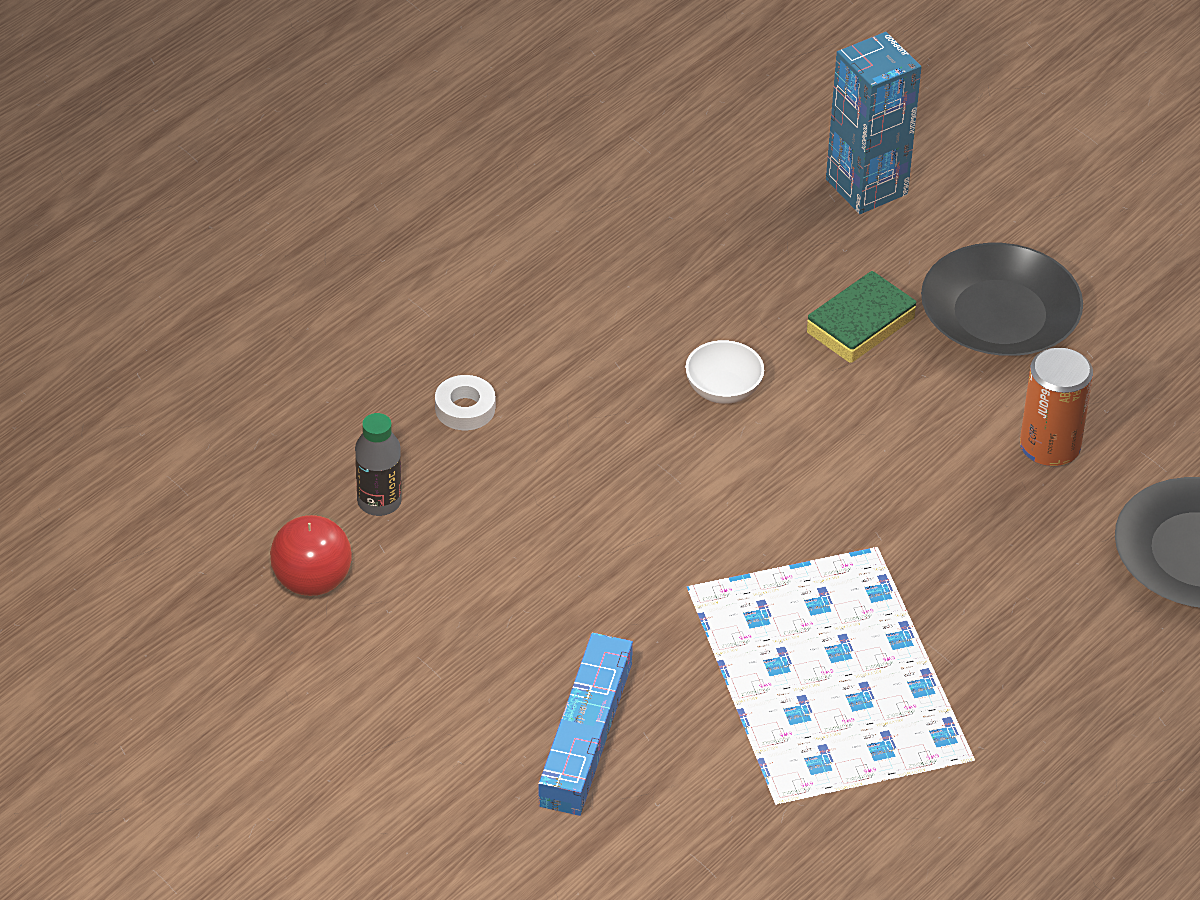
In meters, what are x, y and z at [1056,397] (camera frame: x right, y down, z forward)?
(0.480, -0.055, 4.016)

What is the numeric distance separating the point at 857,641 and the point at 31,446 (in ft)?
2.986

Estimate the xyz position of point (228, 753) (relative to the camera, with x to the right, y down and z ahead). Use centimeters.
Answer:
(-37.0, 30.2, 380.6)

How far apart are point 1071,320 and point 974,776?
645 mm

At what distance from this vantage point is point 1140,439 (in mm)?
4128

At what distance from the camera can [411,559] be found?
3988 mm

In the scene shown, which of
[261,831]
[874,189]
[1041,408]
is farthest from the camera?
[874,189]

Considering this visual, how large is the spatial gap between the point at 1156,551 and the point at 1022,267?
43.2cm

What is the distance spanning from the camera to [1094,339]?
4.232m

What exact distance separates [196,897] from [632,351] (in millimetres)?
862

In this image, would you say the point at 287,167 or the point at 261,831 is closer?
the point at 261,831

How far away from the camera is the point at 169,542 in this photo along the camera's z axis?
3.997 metres

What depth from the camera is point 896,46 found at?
4268 millimetres

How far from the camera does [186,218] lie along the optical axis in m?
4.336

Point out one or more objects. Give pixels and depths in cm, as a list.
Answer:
- bottle (378, 467): 397.5 cm
- sponge (861, 316): 421.1 cm

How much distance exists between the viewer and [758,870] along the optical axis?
3.719m

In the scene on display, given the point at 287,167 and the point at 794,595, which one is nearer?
the point at 794,595

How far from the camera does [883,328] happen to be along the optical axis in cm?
420.8
